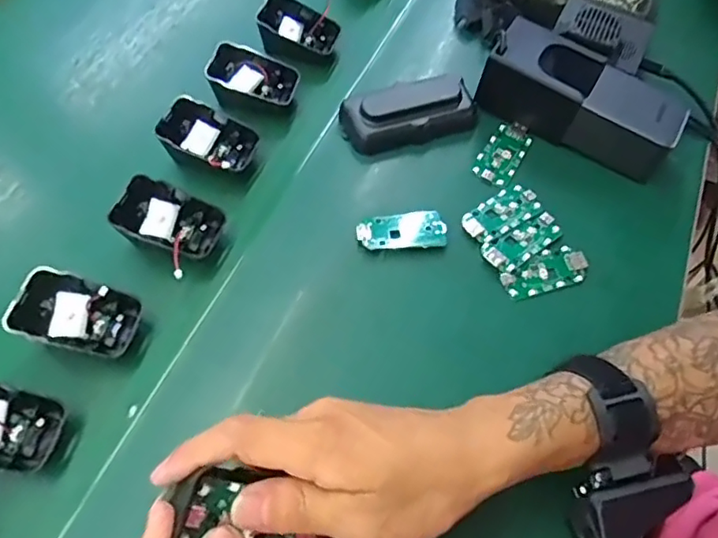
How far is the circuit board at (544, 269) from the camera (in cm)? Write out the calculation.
Edges: (502, 284), (587, 259)
Real size ≈ 6.4 cm
Apparent size = √((587 − 502)² + (284 − 259)²) = 89 px
Focal length ≈ 590 px
Depth = focal length × real size / apparent size = 590 × 6.4 / 89 = 42.4 cm
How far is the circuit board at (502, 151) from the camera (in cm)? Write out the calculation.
Edges: (518, 124), (484, 181)
Real size ≈ 5.4 cm
Apparent size = √((518 − 484)² + (181 − 124)²) = 66 px
Depth = focal length × real size / apparent size = 590 × 5.4 / 66 = 48.3 cm
